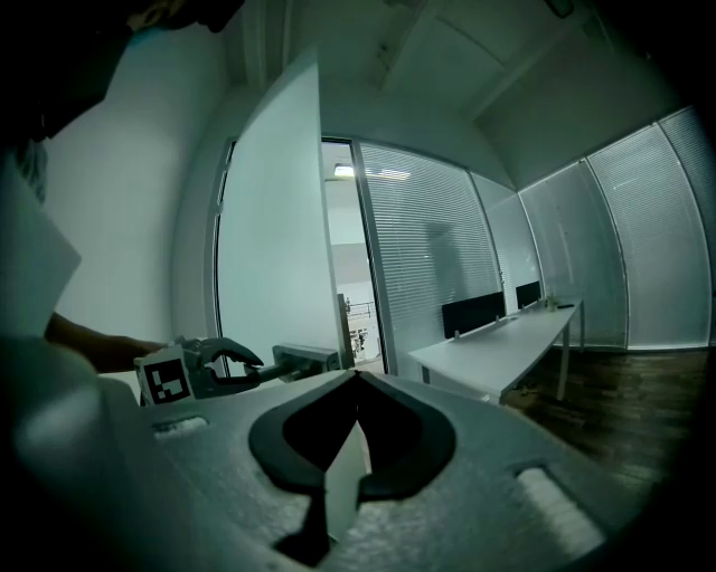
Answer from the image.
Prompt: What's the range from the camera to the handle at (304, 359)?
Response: 0.25 m.

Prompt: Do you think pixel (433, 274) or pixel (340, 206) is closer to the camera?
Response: Pixel (433, 274).

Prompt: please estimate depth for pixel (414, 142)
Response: 1.21 m.

